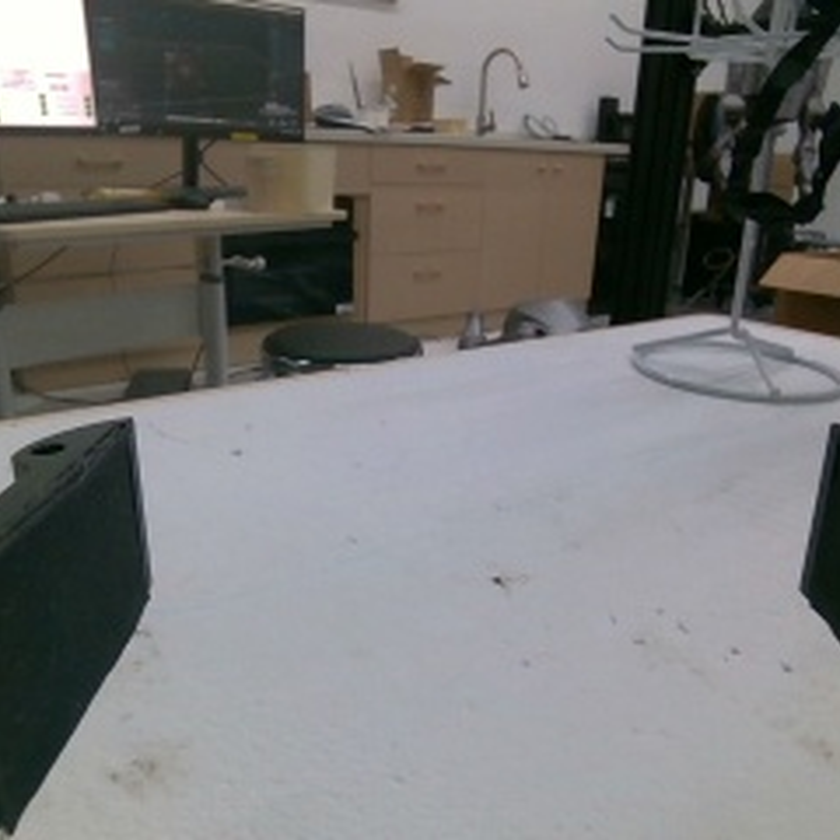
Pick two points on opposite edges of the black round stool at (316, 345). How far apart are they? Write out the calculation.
Real size ≈ 30.3 cm
Edges: (262, 353), (408, 333)
Apparent size = √((408 − 262)² + (353 − 333)²) = 147 px
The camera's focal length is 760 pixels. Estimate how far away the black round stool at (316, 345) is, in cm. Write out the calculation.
Depth = focal length × real size ÷ apparent size = 760 × 30.3 ÷ 147 = 156.7 cm
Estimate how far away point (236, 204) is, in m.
1.731
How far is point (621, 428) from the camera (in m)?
0.405
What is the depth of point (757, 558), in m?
0.276
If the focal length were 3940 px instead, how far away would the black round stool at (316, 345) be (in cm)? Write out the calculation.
Depth = focal length × real size ÷ apparent size = 3940 × 30.3 ÷ 147 = 812.1 cm
